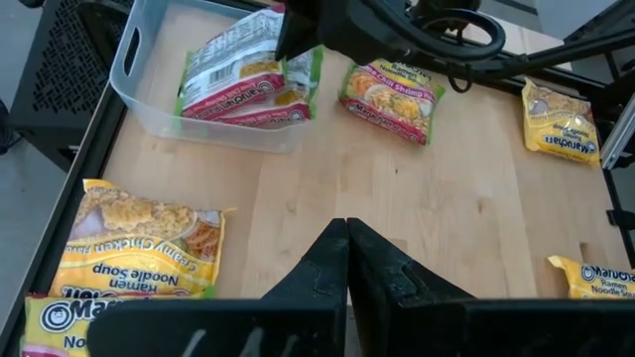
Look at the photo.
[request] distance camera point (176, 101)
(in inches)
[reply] About 15 inches from the camera.
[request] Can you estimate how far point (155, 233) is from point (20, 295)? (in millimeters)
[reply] Looks like 111 millimeters.
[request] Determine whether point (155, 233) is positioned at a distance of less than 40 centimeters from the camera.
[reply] Yes
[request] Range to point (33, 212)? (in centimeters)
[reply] About 102 centimeters from the camera.
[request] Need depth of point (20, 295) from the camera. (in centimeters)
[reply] Approximately 26 centimeters.
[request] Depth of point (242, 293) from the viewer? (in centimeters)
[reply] Roughly 32 centimeters.
